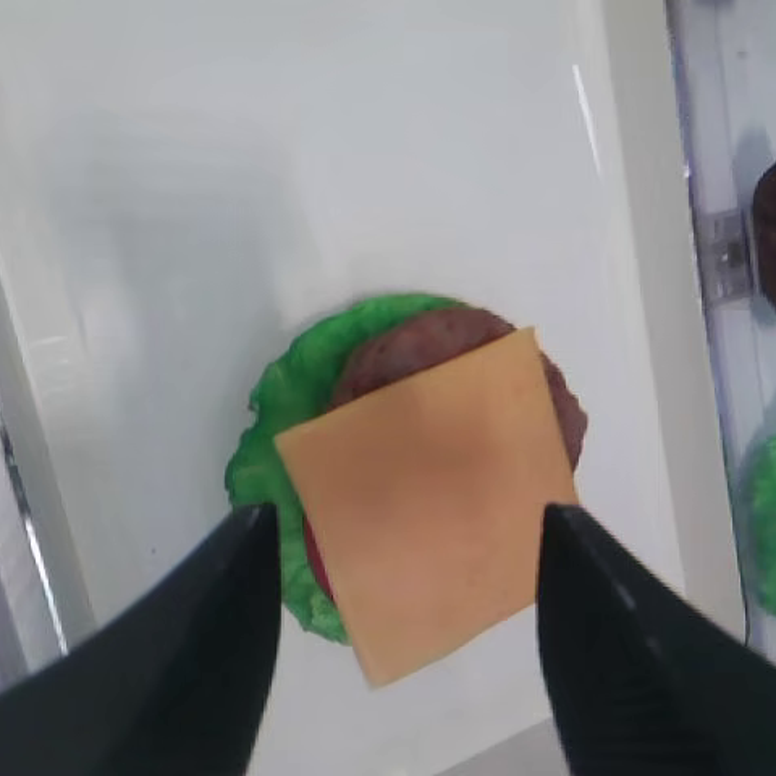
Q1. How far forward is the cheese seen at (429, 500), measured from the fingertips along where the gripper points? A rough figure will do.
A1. 9cm.

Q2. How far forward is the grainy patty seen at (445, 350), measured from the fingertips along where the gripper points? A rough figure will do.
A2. 13cm.

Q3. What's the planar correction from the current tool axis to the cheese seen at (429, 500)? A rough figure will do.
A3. Right by 1cm, then down by 5cm.

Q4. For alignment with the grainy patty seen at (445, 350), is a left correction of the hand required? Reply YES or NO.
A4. NO.

